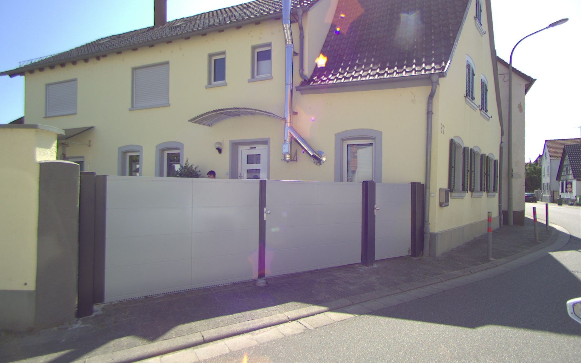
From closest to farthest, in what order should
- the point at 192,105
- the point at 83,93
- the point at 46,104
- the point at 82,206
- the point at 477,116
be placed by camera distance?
the point at 82,206, the point at 192,105, the point at 477,116, the point at 83,93, the point at 46,104

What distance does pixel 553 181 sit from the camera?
47.1 metres

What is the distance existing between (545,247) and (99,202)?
9.85 meters

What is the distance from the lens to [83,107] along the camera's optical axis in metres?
10.8

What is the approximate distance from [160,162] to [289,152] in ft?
15.1

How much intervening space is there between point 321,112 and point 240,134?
2415 mm

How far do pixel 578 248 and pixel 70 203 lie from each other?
1069cm

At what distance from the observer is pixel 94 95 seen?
1065 cm

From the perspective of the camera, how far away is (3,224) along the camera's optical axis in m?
3.13

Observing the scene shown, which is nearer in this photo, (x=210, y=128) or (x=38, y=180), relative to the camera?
(x=38, y=180)

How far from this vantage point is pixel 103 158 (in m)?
10.5

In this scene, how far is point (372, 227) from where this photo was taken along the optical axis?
5999mm

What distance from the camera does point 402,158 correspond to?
6.90 metres

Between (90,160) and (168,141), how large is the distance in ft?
11.7

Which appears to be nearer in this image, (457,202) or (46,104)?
(457,202)

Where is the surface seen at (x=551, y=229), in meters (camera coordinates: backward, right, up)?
(-10.92, 9.48, -1.60)

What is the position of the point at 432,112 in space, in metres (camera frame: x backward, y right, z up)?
(-6.63, 3.11, 1.52)

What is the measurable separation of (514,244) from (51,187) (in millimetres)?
9707

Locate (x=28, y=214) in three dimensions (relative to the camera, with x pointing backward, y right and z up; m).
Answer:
(-3.14, -2.78, -0.31)

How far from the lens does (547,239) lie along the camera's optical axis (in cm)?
913

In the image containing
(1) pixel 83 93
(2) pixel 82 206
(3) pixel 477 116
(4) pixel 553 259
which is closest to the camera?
(2) pixel 82 206

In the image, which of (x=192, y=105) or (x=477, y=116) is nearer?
(x=192, y=105)

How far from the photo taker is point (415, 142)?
6.78m
